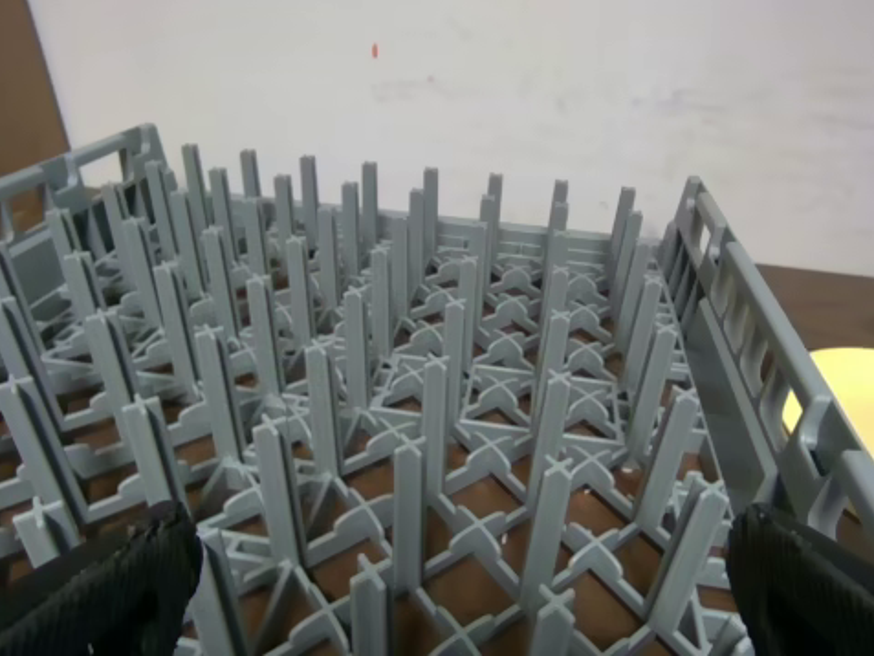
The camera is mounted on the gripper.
The left-right offset of the dish rack at column 88, row 327 with respect to the end effector is 17.3 cm to the left.
Measured from the camera, the dish rack at column 88, row 327 is 27.8 cm away.
